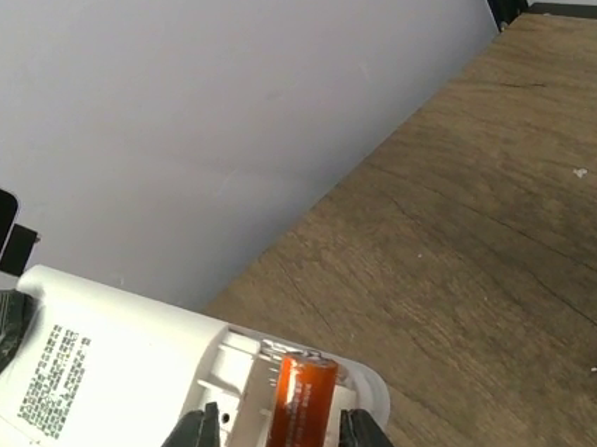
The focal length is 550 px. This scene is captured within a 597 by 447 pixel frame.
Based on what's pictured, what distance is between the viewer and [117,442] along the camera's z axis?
11.8 centimetres

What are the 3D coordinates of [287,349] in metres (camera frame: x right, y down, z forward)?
(-0.002, 0.026, 0.112)

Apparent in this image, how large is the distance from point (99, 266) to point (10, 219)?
34.9 centimetres

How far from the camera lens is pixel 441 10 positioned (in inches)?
25.22

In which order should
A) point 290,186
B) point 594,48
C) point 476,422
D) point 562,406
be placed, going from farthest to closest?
point 290,186
point 594,48
point 476,422
point 562,406

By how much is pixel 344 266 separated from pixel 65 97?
0.297m

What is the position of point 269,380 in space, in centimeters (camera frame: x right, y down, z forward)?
(-0.6, 3.2, 11.0)

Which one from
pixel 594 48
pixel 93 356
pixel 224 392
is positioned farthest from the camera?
pixel 594 48

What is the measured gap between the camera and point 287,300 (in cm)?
50.6

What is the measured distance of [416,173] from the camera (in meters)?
0.526

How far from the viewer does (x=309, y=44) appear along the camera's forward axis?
586 millimetres

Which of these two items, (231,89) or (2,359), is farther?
(231,89)

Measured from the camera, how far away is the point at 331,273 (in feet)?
1.634

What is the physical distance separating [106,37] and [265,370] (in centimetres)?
46.6

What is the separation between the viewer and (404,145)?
0.565 meters

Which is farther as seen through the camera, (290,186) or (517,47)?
(290,186)

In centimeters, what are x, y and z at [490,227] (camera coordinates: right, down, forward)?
(15.1, 0.3, 43.1)

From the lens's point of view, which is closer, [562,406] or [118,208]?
[562,406]

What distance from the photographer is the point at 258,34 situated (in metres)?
0.558

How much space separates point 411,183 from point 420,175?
12 mm

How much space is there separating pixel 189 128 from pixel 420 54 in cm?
28.7

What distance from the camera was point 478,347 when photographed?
36.8 cm

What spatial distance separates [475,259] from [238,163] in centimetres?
28.5
